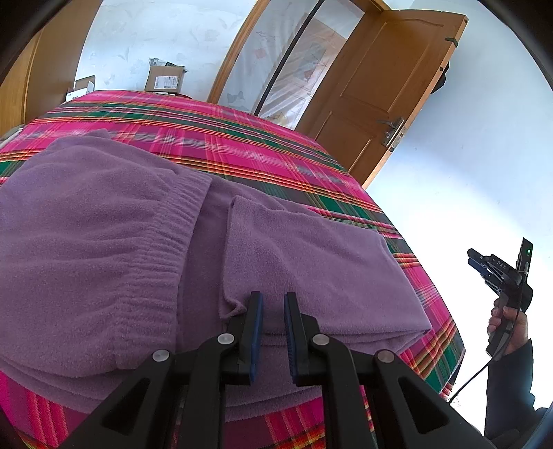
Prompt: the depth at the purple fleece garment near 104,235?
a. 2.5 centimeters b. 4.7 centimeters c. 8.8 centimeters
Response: c. 8.8 centimeters

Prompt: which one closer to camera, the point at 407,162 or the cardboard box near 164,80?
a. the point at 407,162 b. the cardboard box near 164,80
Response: b. the cardboard box near 164,80

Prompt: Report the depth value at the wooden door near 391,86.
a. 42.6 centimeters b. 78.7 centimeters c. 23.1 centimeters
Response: b. 78.7 centimeters

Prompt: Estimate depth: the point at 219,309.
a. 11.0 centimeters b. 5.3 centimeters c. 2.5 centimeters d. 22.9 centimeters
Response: a. 11.0 centimeters

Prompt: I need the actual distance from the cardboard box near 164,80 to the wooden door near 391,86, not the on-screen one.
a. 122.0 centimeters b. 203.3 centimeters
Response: a. 122.0 centimeters

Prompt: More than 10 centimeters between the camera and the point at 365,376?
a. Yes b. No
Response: b. No

